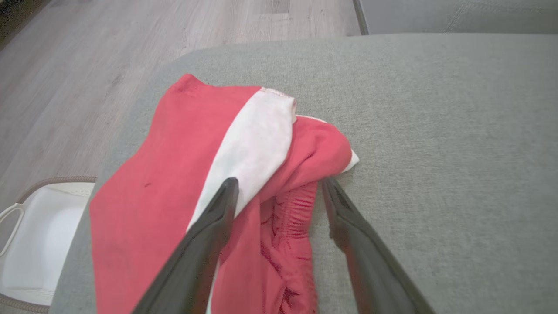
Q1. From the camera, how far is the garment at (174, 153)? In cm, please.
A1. 15.1 cm

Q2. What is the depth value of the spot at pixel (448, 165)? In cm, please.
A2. 15.6 cm

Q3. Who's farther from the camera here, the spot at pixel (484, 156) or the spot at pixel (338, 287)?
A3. the spot at pixel (484, 156)

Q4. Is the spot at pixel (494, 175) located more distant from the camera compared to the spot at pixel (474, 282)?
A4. yes

